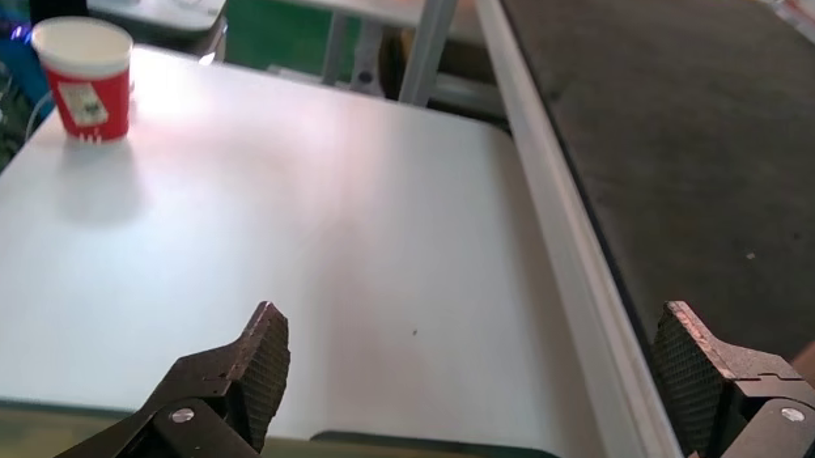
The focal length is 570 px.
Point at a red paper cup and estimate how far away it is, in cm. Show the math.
Position in the image: (89, 75)
Endpoints: (82, 16), (82, 140)
Apparent size = 140 - 16 = 124 px
Physical size ~ 12.3 cm
Depth = focal length * physical size / apparent size = 570 * 12.3 / 124 = 56.5 cm
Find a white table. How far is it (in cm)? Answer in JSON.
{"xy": [267, 227], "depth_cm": 58.5}
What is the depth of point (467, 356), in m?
0.527
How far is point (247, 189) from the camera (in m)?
0.619
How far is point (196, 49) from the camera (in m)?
1.937
